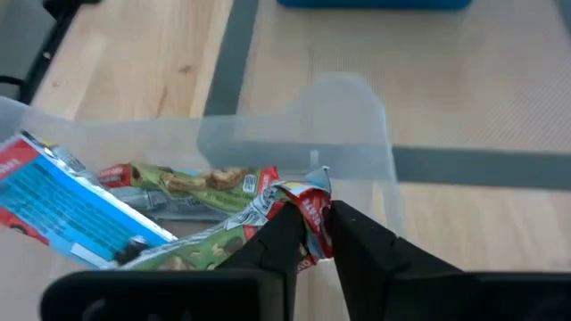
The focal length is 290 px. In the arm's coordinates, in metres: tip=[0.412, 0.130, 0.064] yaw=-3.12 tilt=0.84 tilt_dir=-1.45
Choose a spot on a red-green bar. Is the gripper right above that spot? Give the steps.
Red-green bar: at (309, 207)
Where the gripper would land: (315, 211)
Error right in the picture ≈ -0.002 m
Error up in the picture ≈ -0.002 m
Picture right, in the arm's axes = (cos(yaw), sin(yaw)) = (cos(-3.12), sin(-3.12)) = (-1.000, -0.022)
Picture up, in the arm's axes = (-sin(yaw), cos(yaw)) = (0.022, -1.000)
Move = error right × picture right + error up × picture up = -0.002 × (-1.000, -0.022) + (-0.002) × (0.022, -1.000) = (0.002, 0.002) m
Target = tip + move = (0.412, 0.130) + (0.002, 0.002) = (0.414, 0.132) m
Length of the move = √(0.002² + 0.002²) = 0.003 m
Lined up (within 0.02 m)? 0.003 < 0.02, so yes
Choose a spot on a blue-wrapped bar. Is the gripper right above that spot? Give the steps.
Blue-wrapped bar: at (76, 209)
Where the gripper would land: (315, 211)
Error right in the picture ≈ -0.118 m
Error up in the picture ≈ 0.011 m
Picture right, in the arm's axes = (cos(yaw), sin(yaw)) = (cos(-3.12), sin(-3.12)) = (-1.000, -0.022)
Picture up, in the arm's axes = (-sin(yaw), cos(yaw)) = (0.022, -1.000)
Move = error right × picture right + error up × picture up = -0.118 × (-1.000, -0.022) + 0.011 × (0.022, -1.000) = (0.118, -0.008) m
Target = tip + move = (0.412, 0.130) + (0.118, -0.008) = (0.530, 0.122) m
Length of the move = √(0.118² + (-0.008)²) = 0.118 m
Lined up (within 0.02 m)? 0.118 ≥ 0.02, so no
